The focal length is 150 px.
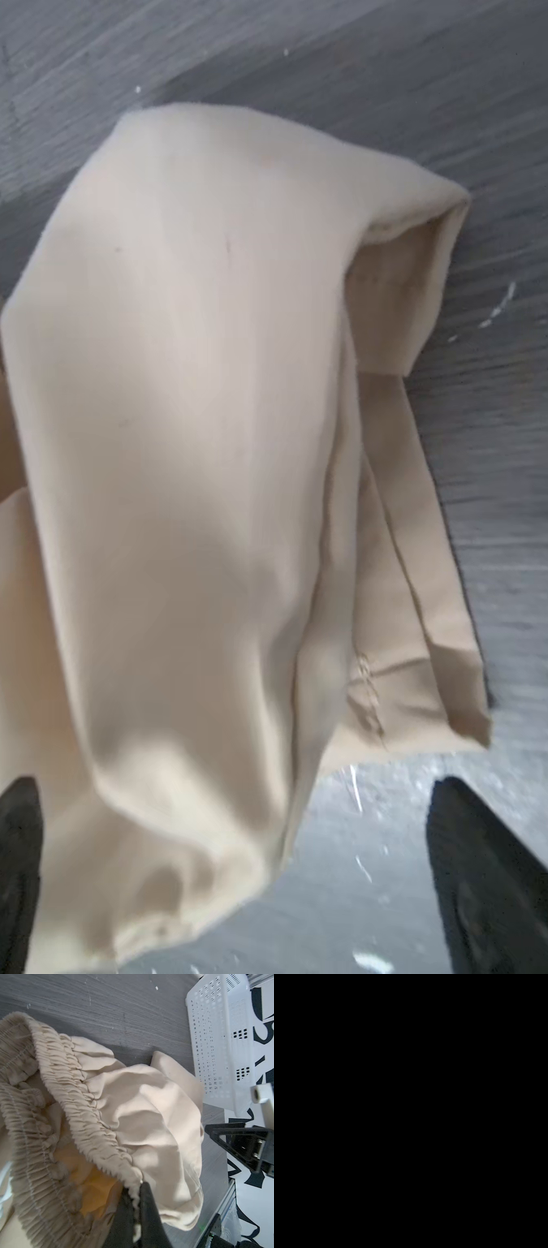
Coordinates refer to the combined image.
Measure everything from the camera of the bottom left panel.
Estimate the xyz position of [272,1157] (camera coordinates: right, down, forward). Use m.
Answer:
(0.194, 0.062, 0.227)

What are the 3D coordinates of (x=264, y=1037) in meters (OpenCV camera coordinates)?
(0.463, -0.252, 0.560)

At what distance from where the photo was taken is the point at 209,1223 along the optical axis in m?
0.507

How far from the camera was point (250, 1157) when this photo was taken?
235 millimetres

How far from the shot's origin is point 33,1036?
0.371 ft

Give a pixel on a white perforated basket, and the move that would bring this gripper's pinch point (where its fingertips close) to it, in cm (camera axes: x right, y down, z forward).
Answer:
[218,1045], offset (19.0, -19.0, 25.7)

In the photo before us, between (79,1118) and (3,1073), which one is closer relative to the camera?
(79,1118)

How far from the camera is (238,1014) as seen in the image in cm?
50.3

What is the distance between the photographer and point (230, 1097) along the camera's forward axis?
356mm

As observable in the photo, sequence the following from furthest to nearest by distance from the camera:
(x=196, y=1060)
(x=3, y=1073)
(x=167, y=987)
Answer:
(x=196, y=1060)
(x=167, y=987)
(x=3, y=1073)

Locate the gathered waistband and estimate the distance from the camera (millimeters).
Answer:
(76, 1087), 124 millimeters

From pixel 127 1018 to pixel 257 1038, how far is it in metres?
0.570

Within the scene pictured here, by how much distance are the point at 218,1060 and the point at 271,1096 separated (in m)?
0.140

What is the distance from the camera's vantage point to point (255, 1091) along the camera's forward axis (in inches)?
10.78

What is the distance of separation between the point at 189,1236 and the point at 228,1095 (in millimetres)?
355

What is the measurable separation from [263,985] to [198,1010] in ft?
1.241

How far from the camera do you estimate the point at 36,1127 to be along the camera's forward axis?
118mm

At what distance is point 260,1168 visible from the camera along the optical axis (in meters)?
0.226

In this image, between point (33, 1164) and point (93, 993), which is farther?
point (93, 993)
